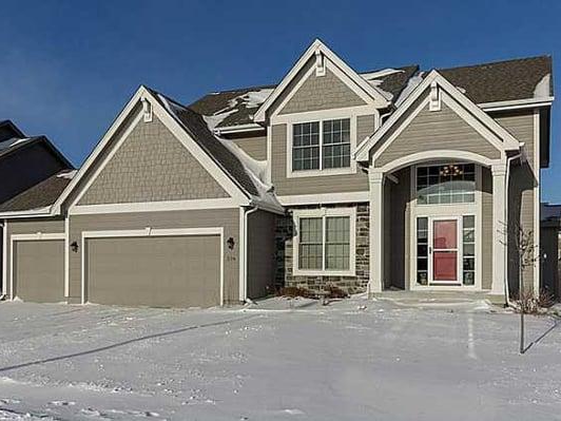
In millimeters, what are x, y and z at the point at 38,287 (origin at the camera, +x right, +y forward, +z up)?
(-7698, 18816, -2449)

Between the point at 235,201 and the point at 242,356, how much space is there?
296 inches

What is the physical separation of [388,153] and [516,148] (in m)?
3.03

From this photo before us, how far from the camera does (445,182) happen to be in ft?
52.0

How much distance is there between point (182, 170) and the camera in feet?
53.8

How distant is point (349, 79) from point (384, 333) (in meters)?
8.63

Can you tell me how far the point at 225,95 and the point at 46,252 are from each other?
28.1 feet

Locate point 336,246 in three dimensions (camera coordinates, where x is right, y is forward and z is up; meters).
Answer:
(1.57, 16.47, -1.00)

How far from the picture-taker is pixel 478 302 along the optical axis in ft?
44.8

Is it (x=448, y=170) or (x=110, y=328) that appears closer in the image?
(x=110, y=328)

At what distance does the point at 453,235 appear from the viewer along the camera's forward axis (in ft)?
51.0

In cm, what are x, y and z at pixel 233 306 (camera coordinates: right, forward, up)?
(-121, 1533, -248)

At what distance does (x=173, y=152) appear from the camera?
16.6 meters

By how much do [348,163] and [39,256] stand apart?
1024cm

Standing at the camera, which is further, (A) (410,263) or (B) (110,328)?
(A) (410,263)

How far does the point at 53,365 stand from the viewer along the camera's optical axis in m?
7.88

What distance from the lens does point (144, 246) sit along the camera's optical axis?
55.7 feet

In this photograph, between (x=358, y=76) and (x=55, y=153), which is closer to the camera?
(x=358, y=76)

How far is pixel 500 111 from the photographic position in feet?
51.0

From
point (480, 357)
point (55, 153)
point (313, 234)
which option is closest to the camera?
point (480, 357)

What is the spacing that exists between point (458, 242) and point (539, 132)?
11.6 ft

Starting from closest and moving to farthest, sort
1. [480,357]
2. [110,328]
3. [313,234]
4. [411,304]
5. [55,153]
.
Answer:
[480,357] → [110,328] → [411,304] → [313,234] → [55,153]

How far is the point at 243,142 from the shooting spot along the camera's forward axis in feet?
61.5
